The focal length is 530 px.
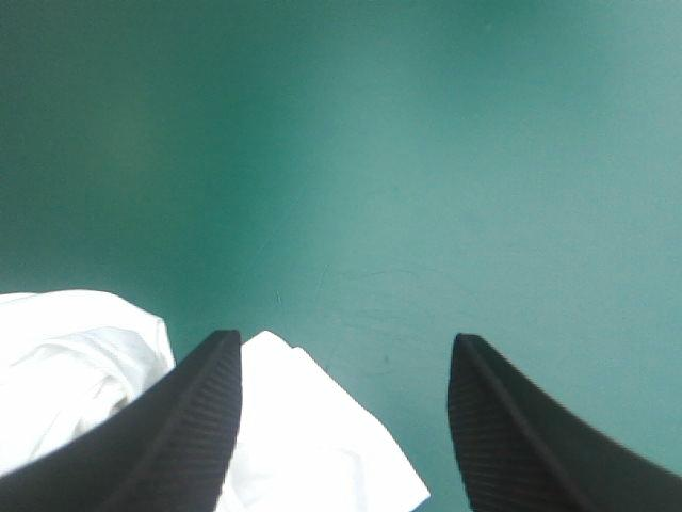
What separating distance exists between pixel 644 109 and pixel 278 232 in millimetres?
250

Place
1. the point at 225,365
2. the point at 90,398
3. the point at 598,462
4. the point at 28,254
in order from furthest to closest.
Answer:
the point at 28,254, the point at 90,398, the point at 225,365, the point at 598,462

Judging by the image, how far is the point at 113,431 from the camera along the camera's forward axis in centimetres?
7.8

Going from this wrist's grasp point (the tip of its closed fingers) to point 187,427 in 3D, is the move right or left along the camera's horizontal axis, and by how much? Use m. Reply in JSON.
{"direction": "left", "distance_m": 0.026}

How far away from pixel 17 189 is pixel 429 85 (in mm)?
292

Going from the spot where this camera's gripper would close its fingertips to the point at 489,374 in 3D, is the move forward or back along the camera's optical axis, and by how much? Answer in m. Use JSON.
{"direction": "back", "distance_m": 0.025}

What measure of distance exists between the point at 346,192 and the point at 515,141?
0.115 m

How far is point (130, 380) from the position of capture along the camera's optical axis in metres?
0.262

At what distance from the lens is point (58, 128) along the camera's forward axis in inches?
14.89

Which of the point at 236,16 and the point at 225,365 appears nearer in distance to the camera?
the point at 225,365

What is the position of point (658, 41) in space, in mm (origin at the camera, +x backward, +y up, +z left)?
(-360, 129, -216)

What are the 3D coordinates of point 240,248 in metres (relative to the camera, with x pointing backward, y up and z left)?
(-0.338, -0.011, 0.064)

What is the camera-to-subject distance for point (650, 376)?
0.294 m

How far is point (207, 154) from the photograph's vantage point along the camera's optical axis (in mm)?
362

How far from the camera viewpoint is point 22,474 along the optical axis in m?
0.067

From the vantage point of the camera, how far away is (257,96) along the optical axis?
373mm

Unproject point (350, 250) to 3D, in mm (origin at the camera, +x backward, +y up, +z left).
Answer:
(-332, -12, -7)

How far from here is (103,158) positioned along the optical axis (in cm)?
36.7

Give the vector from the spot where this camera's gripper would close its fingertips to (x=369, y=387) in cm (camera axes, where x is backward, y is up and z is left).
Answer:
(-18.2, -5.8, -1.6)

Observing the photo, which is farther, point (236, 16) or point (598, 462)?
point (236, 16)

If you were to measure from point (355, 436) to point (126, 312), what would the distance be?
151mm

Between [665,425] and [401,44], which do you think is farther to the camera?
[401,44]

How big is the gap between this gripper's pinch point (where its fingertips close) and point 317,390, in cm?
18.9

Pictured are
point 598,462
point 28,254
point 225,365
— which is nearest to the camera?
point 598,462

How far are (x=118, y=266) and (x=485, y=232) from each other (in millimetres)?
234

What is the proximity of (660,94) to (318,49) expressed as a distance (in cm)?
23.2

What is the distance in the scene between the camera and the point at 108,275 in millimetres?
339
